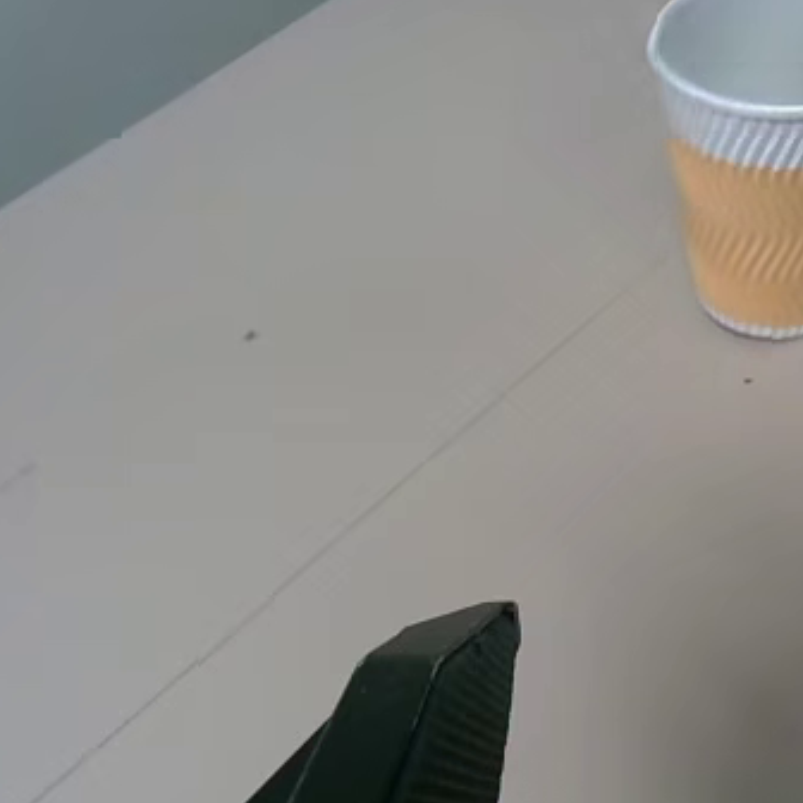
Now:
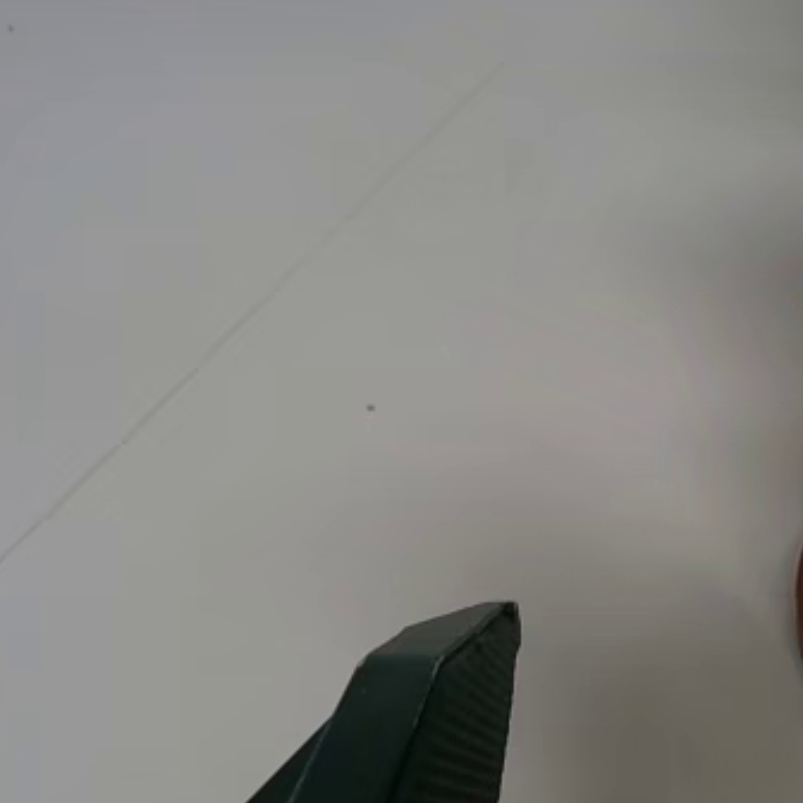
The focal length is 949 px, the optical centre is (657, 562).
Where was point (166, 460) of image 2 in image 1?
[519, 408]
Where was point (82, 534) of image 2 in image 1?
[439, 467]
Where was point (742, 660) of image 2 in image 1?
out of view
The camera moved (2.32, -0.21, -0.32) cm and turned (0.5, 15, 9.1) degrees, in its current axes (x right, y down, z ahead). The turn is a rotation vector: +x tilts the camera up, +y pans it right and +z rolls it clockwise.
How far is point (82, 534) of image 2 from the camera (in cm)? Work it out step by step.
Same point in image 1: (439, 467)
Lens distortion: too large to triangulate
Depth: about 30.7 cm
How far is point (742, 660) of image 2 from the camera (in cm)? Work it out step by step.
Same point in image 1: out of view, so can't triangulate
Depth: about 24.8 cm
